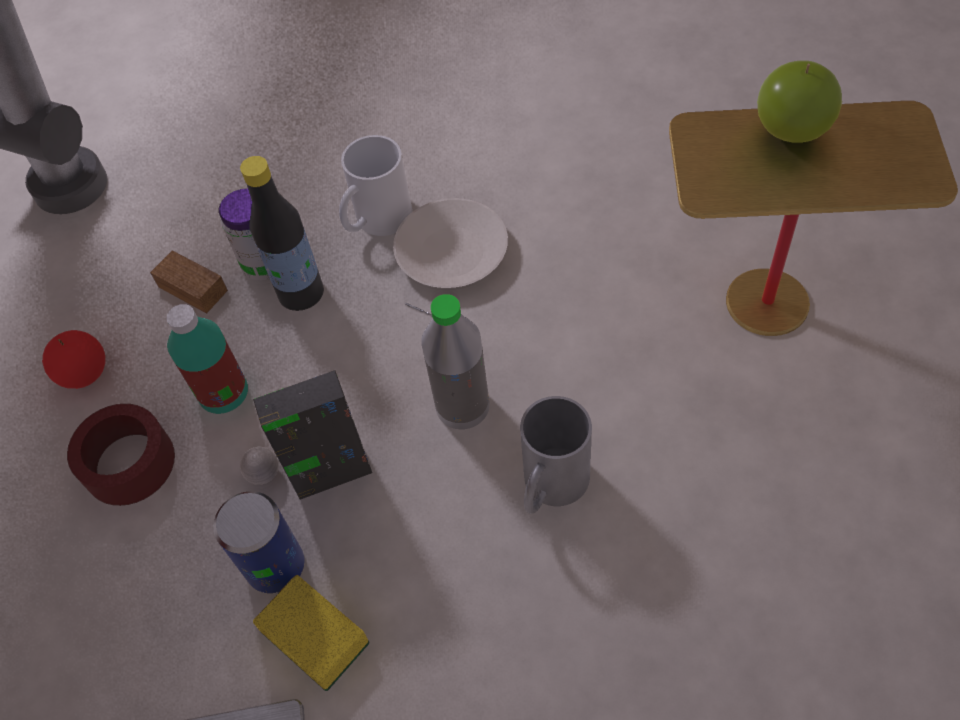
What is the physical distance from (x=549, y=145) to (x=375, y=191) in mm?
280

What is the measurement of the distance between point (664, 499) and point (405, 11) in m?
0.902

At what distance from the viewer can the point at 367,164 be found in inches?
52.16

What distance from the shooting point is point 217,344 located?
112.3cm

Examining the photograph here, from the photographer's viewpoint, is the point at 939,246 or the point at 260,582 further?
the point at 939,246

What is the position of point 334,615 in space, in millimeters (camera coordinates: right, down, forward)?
(-148, 260, 1028)

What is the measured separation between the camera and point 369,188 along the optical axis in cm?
126.2

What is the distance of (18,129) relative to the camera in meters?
1.293

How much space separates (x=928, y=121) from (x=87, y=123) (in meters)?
1.143

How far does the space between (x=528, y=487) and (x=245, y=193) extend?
521 mm

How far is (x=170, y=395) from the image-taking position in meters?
1.228

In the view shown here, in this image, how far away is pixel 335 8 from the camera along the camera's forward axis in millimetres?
1599

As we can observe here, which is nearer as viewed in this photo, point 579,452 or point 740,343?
point 579,452

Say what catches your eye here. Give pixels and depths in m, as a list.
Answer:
- plate (450, 243): 1.318 m
- sponge (311, 632): 1.021 m

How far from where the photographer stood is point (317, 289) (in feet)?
4.178

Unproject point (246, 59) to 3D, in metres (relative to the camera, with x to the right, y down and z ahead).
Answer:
(-0.357, -0.460, 1.549)

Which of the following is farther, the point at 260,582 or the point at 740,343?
the point at 740,343

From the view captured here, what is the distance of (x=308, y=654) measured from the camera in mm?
1009
